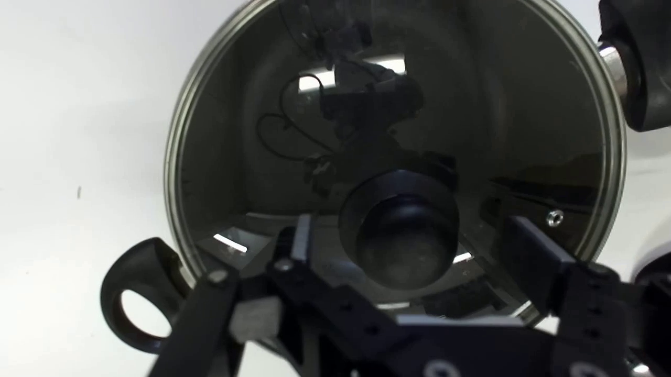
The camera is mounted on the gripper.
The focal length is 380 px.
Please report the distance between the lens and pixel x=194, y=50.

28.9 centimeters

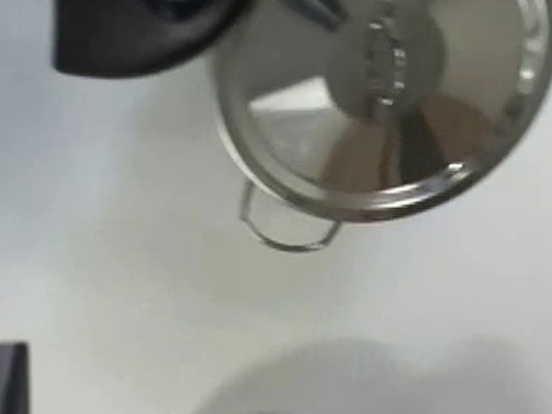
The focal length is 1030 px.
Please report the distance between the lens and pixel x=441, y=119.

33.6 centimeters

